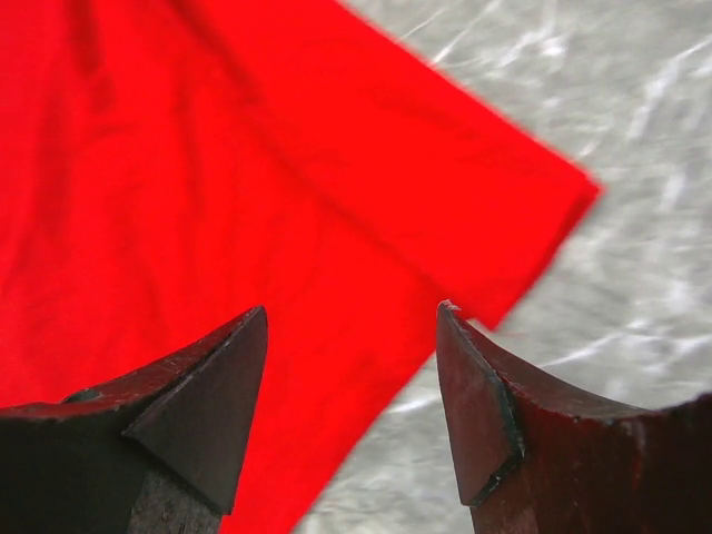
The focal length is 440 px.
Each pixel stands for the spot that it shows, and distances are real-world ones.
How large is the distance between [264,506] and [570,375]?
0.179 m

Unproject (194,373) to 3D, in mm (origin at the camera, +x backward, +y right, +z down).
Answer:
(-90, -35, 22)

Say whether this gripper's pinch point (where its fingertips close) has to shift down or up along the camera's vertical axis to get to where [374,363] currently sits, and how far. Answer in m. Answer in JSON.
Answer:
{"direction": "down", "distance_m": 0.035}

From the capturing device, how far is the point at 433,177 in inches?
9.21

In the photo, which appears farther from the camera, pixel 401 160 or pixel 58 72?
pixel 58 72

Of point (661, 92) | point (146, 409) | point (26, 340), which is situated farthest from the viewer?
point (26, 340)

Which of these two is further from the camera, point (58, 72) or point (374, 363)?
point (58, 72)

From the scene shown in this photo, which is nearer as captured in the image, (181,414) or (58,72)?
(181,414)

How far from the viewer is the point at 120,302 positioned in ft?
0.818

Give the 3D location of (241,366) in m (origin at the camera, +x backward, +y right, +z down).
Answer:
(-0.119, -0.033, 0.028)

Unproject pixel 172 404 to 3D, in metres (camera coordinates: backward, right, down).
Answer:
(-0.078, -0.034, 0.025)

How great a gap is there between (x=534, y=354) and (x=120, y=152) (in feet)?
0.849

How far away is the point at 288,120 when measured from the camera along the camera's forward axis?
0.242 m

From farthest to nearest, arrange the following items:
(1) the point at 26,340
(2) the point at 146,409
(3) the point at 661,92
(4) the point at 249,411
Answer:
(1) the point at 26,340 > (3) the point at 661,92 > (4) the point at 249,411 > (2) the point at 146,409

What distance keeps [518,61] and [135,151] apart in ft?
0.733

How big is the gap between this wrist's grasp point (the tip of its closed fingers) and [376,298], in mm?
89

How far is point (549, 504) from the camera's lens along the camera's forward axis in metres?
0.062

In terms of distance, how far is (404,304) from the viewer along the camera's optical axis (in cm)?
23.6

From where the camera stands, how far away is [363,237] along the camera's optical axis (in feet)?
0.787

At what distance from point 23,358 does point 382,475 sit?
0.713 feet

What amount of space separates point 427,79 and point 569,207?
102 mm

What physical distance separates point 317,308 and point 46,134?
194 mm

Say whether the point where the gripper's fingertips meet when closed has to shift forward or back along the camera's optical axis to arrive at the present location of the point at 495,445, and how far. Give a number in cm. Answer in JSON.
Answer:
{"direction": "back", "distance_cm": 7.0}

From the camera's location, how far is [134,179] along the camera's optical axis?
0.252 metres

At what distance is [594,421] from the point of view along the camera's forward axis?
0.147ft

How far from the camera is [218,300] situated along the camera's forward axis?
0.245m

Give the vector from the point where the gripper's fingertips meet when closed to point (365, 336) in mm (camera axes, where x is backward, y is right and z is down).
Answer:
(-88, 6, 20)
